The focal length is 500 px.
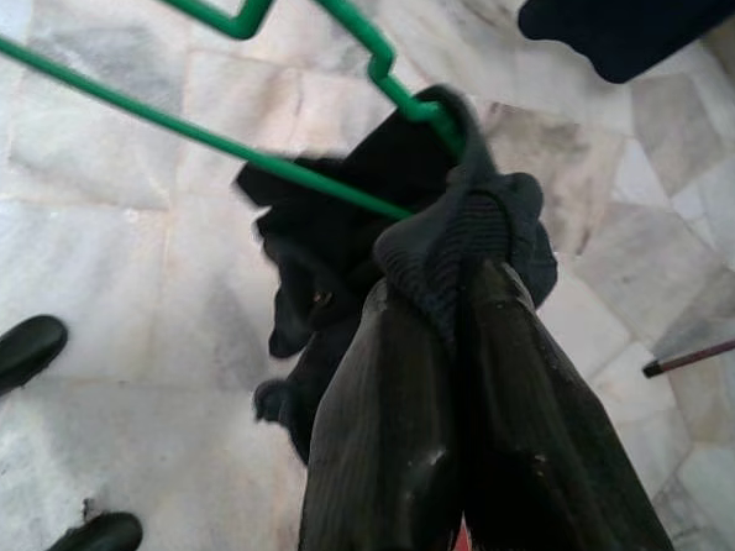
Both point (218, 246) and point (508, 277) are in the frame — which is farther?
point (218, 246)

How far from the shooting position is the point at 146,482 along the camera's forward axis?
0.676m

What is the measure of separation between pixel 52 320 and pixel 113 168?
24.4 cm

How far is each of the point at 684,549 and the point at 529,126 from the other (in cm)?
82.4

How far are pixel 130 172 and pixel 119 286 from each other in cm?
17.8

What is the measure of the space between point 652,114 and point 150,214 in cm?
104.3

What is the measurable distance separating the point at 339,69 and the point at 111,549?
2.640ft

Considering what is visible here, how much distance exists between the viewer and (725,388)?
98.0cm

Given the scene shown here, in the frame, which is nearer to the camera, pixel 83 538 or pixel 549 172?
pixel 83 538

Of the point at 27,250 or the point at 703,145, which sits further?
the point at 703,145

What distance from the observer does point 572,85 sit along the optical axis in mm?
1033

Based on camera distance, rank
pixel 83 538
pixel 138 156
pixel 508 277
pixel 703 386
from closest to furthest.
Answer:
pixel 508 277, pixel 83 538, pixel 138 156, pixel 703 386

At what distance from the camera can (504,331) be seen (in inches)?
2.62

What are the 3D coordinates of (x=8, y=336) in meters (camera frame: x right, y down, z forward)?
(-0.461, 0.078, 0.636)

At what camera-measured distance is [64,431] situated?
65.8 centimetres

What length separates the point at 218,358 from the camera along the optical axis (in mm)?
749

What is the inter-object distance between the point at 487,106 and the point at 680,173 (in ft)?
1.525

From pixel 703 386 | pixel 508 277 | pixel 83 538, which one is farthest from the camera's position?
pixel 703 386

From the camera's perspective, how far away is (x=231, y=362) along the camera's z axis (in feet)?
2.473

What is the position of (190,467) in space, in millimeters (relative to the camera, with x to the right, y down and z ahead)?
(-248, 270, 702)

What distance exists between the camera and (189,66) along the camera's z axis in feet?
2.694

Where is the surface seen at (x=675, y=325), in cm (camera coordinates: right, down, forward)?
(60.4, 9.8, 97.5)

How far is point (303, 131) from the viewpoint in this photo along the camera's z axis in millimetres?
852
